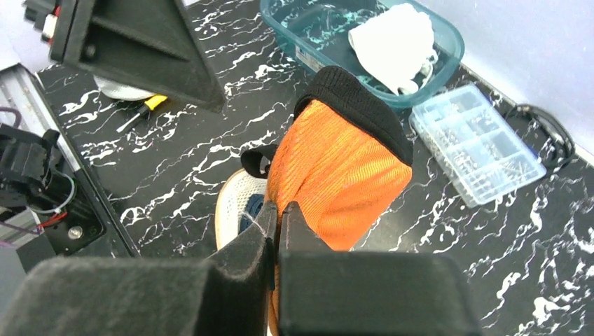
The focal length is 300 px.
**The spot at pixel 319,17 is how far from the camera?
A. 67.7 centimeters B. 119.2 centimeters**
A

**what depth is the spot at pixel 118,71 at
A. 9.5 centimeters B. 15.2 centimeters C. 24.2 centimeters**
B

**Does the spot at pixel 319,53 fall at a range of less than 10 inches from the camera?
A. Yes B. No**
B

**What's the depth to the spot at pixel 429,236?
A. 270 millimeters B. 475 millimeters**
B

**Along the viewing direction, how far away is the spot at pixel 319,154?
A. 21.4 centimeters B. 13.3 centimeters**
B

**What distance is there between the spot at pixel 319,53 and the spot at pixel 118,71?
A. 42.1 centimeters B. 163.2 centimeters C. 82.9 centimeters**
A

